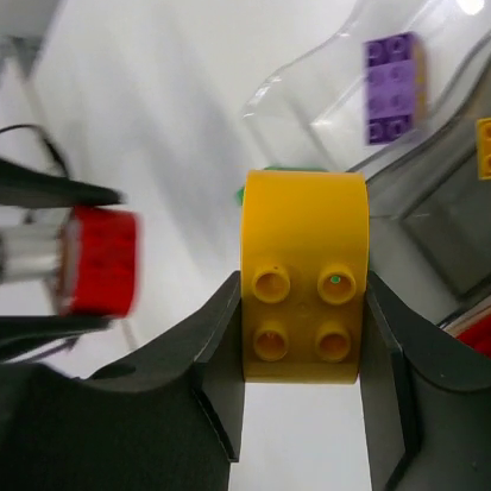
What width must the gripper clear to close on the yellow brick? [millimetres] Tell me briefly. -> I'd estimate 31 millimetres.
Distance between the yellow brick @ (303, 218) and the smoky grey bin @ (446, 232) please
[millimetres] Tell me briefly. -> roughly 185 millimetres
How long is the yellow brick, as best you can tell? [millimetres] Tell me briefly. -> It comes to about 56 millimetres.
